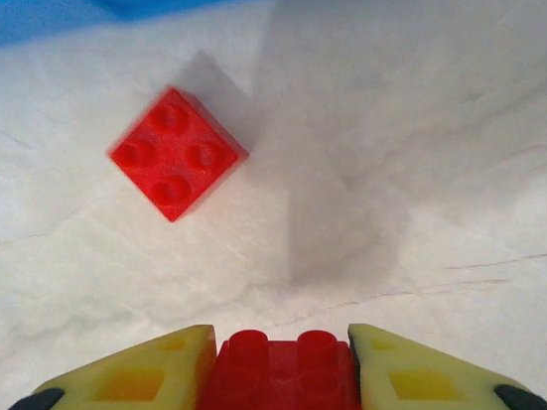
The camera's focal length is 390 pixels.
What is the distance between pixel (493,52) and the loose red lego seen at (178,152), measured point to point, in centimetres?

10.6 cm

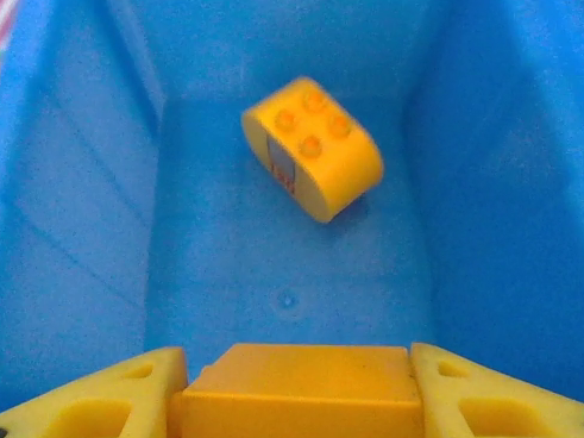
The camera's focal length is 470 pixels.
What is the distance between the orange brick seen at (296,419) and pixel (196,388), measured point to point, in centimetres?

1.7 cm

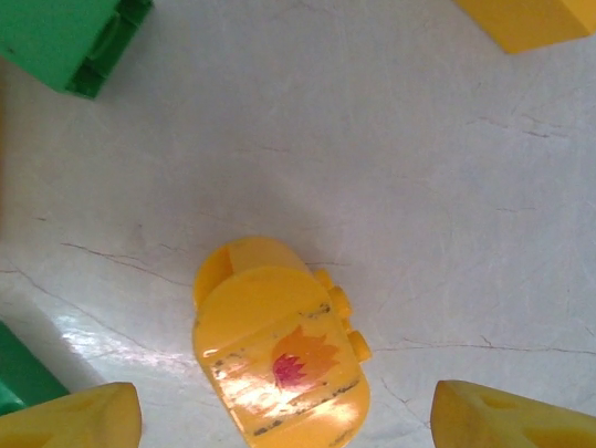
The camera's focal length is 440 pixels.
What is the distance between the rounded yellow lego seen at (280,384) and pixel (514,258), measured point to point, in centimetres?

10.1 cm

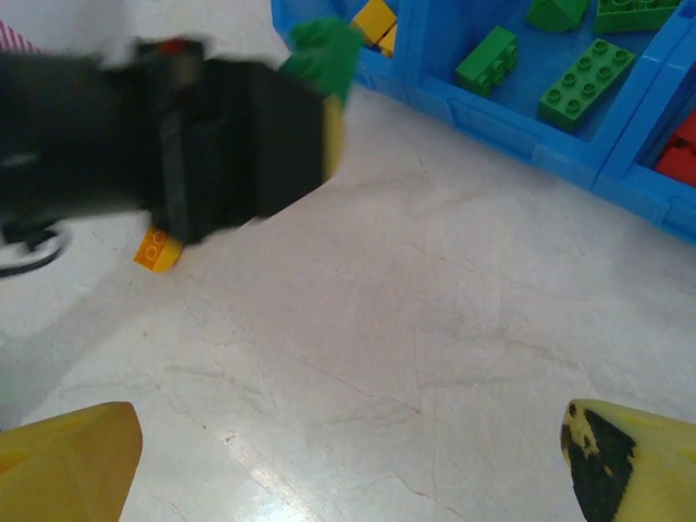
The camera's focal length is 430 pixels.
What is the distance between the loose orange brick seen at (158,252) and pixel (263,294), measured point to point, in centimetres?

11.5 cm

